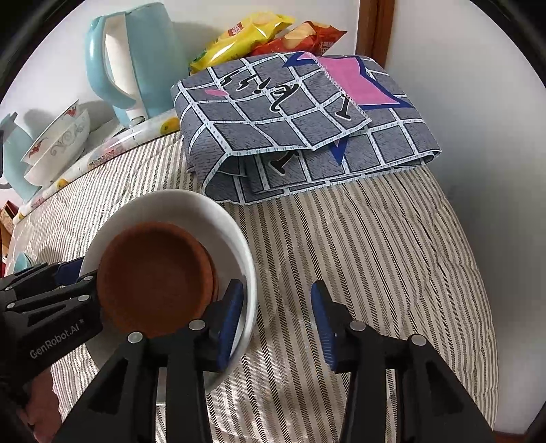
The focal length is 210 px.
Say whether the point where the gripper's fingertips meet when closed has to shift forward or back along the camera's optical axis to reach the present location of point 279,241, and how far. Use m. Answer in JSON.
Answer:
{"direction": "forward", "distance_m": 0.032}

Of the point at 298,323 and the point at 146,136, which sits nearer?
the point at 298,323

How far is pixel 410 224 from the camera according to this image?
0.165m

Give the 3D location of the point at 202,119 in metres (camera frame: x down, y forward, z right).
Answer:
(-0.090, 0.141, -0.059)

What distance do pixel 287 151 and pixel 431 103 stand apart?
1.004ft

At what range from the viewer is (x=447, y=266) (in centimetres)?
14.3

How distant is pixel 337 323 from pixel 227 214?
7.3 centimetres

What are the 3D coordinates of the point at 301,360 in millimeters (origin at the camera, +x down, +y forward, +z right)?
(85, 121, 16)

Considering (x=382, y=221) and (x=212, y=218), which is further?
(x=382, y=221)

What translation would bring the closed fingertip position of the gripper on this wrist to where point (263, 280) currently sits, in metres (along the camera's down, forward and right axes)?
(-0.002, 0.019, -0.011)

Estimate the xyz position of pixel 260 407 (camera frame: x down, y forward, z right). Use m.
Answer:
(0.119, 0.106, -0.011)

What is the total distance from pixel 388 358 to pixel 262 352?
0.290 feet

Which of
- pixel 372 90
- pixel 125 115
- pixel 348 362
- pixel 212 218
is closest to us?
pixel 348 362

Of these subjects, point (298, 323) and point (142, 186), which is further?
point (142, 186)

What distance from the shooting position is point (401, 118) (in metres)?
0.171

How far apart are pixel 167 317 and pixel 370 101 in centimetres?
26.3

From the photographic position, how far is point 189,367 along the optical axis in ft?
0.174

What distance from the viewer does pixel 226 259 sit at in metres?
0.116

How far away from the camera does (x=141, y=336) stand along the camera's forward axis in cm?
6.3

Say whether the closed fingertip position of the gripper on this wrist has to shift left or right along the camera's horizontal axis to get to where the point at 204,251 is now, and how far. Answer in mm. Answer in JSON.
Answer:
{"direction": "left", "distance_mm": 43}

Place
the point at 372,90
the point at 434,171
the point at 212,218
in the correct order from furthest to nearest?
the point at 434,171 > the point at 372,90 > the point at 212,218

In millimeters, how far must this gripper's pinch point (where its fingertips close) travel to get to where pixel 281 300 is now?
16

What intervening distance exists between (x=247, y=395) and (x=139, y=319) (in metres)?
0.086

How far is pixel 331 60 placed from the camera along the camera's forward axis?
7.08 inches

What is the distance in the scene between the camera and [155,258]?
11.2 centimetres

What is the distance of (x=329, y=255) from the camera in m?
0.155

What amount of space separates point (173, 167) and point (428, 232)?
10.67 inches
